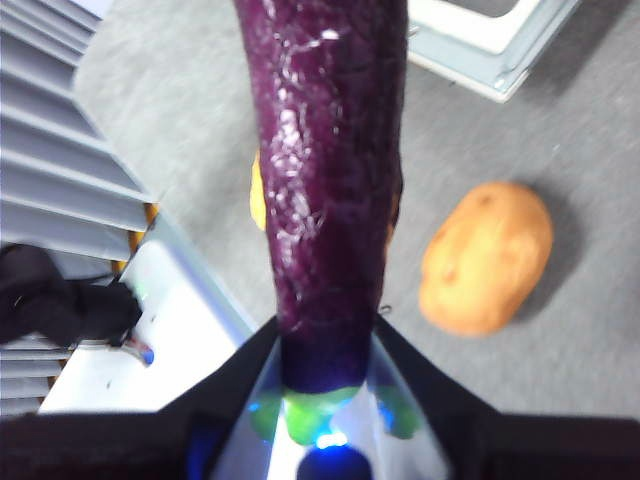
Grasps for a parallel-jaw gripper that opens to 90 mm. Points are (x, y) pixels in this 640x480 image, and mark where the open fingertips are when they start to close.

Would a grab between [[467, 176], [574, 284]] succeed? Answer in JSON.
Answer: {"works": true}

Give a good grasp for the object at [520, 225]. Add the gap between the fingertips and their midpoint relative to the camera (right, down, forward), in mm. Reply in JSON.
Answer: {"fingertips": [[431, 228], [554, 297]], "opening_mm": 83, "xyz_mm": [96, 13, 273]}

